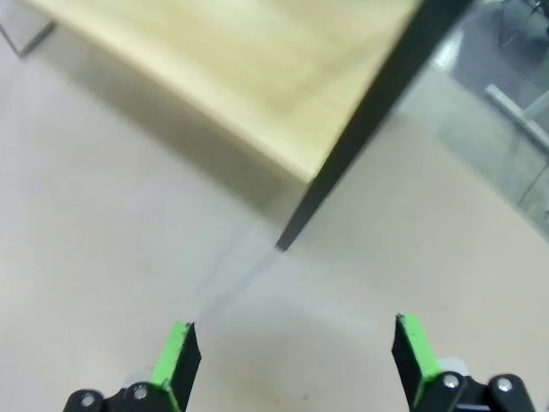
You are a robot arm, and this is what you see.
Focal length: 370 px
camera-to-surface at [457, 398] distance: 0.081 m.
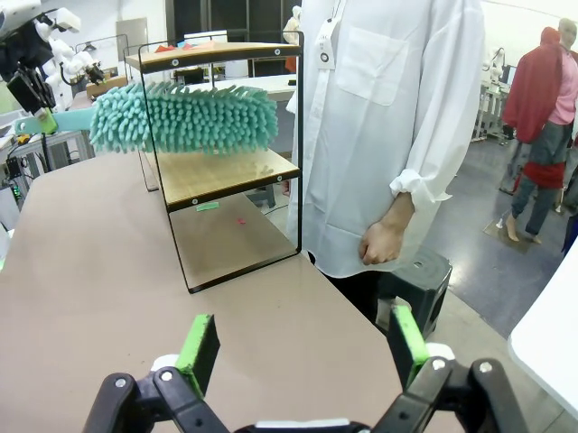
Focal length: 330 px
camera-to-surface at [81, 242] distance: 0.594 m.
